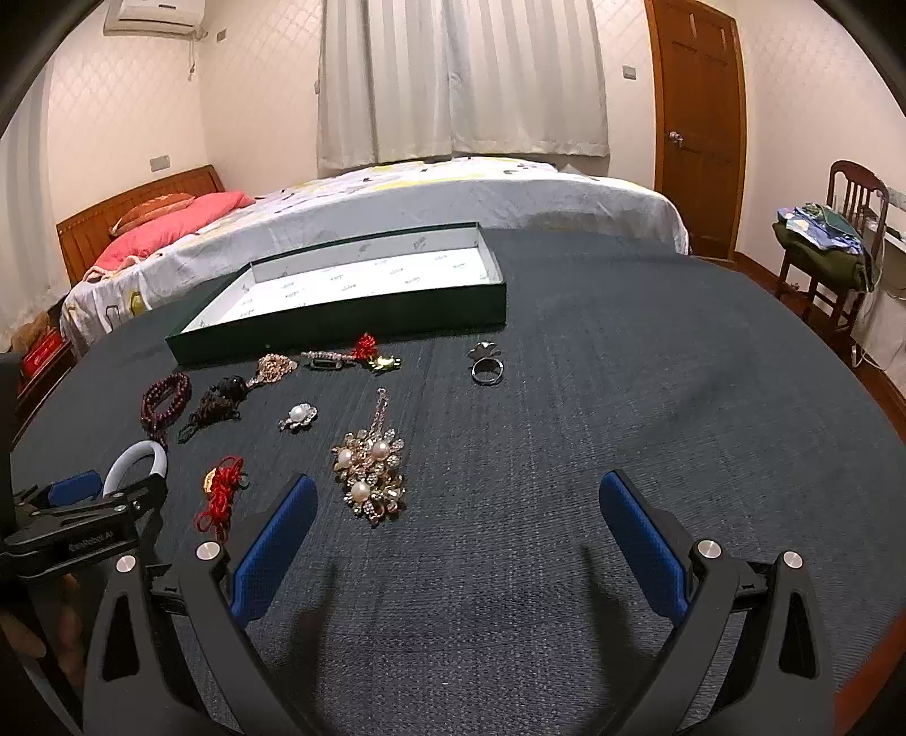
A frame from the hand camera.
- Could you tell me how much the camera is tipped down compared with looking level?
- 36 degrees
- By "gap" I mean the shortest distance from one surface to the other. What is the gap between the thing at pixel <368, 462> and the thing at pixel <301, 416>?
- 39 millimetres
